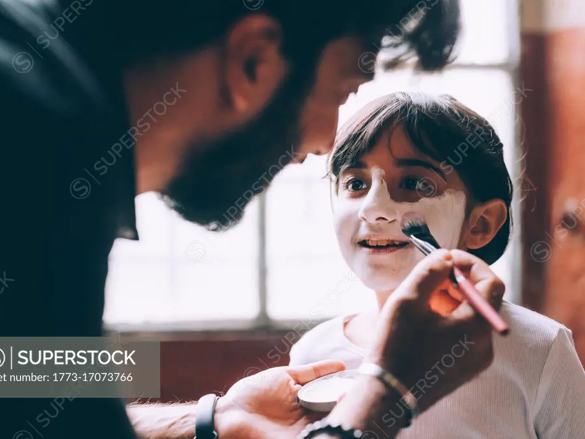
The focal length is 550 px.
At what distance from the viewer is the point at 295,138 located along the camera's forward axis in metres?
0.77

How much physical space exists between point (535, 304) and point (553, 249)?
83 millimetres

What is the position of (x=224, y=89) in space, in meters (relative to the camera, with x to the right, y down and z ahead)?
(-0.09, -0.17, 0.72)

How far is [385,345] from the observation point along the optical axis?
24.8 inches

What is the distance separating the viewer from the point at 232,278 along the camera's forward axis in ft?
2.54

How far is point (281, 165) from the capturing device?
780 millimetres

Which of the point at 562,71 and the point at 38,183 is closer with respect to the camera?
the point at 38,183

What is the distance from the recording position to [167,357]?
30.2 inches

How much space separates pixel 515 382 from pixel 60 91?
638mm

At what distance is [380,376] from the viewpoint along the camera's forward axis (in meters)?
0.63

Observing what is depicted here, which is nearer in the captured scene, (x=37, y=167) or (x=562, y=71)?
(x=37, y=167)

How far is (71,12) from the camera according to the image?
2.26ft

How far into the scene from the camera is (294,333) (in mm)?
771

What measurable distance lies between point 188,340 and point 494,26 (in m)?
0.61

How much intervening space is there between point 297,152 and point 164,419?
1.37 feet

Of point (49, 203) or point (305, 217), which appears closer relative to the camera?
point (49, 203)

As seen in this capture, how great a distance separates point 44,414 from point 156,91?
429 millimetres

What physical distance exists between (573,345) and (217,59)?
1.91ft

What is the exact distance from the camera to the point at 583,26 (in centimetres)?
76

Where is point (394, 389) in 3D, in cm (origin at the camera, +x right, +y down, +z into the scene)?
(11, 19, 62)

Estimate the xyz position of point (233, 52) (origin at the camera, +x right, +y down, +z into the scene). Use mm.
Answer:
(-75, -212, 703)
